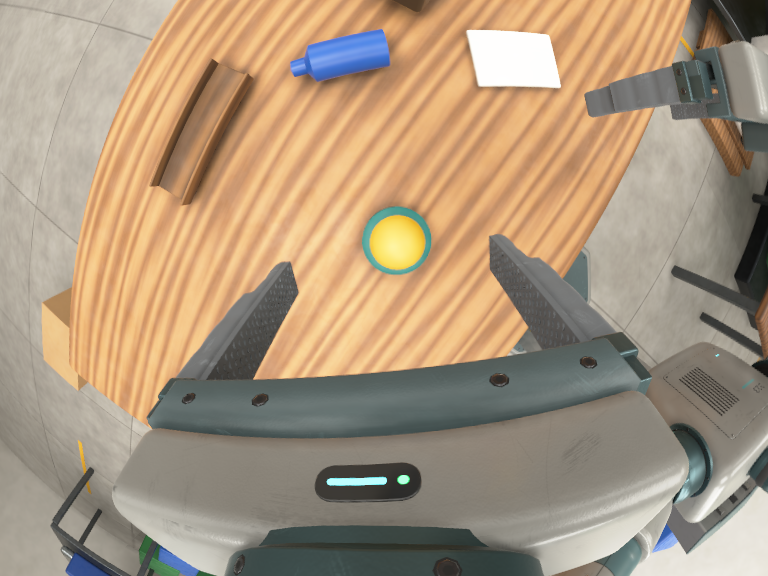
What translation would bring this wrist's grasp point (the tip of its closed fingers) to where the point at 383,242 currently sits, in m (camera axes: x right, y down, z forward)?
(-0.005, -0.060, 0.324)

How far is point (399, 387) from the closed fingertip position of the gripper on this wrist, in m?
0.140

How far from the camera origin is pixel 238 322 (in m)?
0.138

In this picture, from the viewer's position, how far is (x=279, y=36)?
17.70 inches

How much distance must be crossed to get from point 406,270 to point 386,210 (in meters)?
0.114

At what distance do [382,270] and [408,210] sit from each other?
0.385 ft

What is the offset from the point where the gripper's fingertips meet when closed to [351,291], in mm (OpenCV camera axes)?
(-66, 22, 405)

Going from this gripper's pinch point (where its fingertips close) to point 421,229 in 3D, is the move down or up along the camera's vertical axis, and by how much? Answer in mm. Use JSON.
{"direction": "up", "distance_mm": 86}

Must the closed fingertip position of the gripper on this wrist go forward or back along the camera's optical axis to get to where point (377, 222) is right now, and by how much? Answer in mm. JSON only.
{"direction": "forward", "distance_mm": 347}

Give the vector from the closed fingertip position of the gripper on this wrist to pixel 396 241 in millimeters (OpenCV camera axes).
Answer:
(16, -61, 319)

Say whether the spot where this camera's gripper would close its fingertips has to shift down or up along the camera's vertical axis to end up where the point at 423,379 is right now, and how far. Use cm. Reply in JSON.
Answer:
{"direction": "down", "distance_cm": 3.7}

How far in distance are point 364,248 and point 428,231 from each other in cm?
11.7

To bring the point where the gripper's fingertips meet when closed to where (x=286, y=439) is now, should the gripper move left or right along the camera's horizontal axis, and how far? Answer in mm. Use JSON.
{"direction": "left", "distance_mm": 25}

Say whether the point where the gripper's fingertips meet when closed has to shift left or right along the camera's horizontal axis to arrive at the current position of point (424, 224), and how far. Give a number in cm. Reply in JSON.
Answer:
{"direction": "right", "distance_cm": 6.7}

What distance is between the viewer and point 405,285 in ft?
2.010

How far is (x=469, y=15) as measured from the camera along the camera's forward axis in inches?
17.57

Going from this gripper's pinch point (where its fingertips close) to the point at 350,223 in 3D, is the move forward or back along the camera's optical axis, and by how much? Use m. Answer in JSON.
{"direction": "forward", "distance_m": 0.364}

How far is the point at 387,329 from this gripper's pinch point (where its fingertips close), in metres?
0.444

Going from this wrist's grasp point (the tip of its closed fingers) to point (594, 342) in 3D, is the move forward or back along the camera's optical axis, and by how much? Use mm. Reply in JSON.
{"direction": "back", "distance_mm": 134}

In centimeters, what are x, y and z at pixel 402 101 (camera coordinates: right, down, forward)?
(3.2, -32.6, 50.4)
